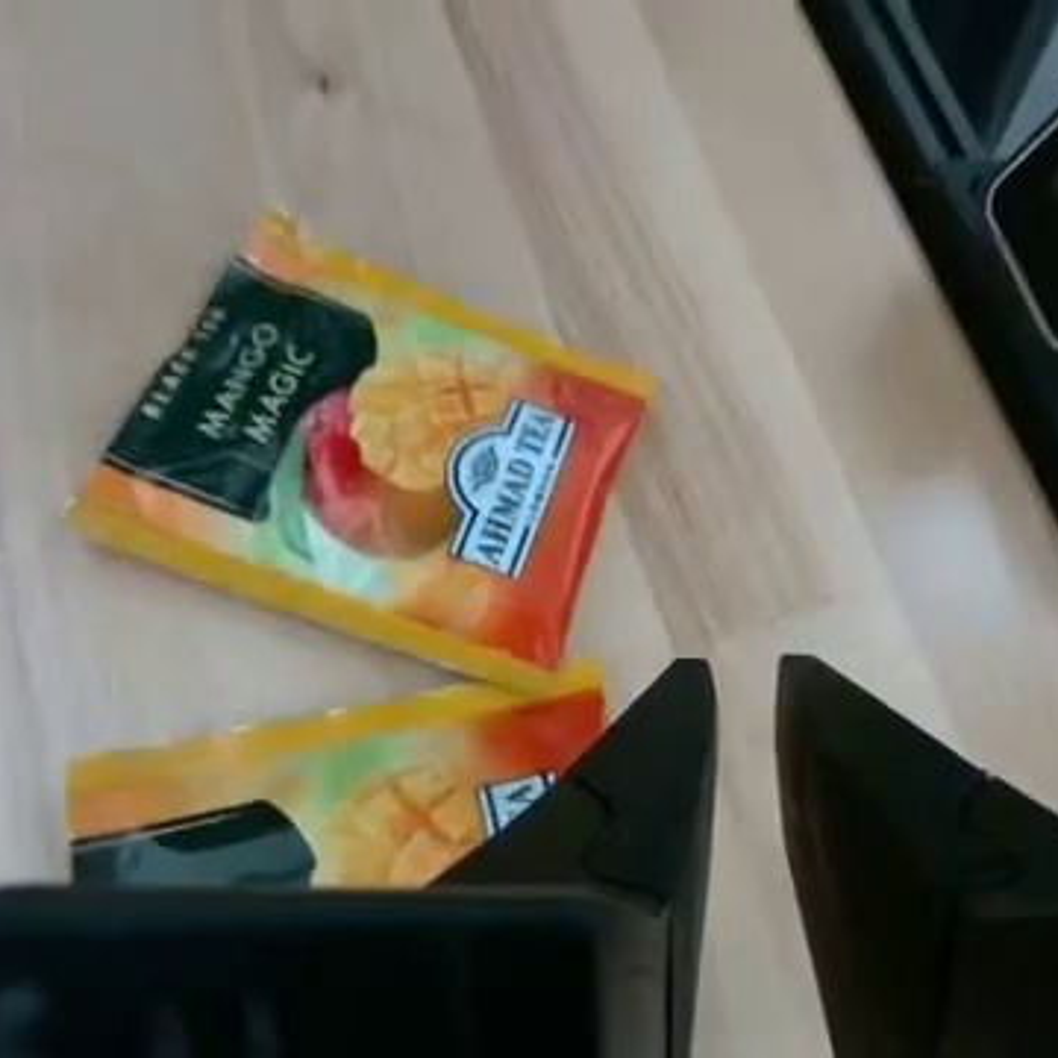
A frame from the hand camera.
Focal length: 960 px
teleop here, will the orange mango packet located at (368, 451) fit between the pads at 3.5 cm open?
no
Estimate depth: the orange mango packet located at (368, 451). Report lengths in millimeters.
154
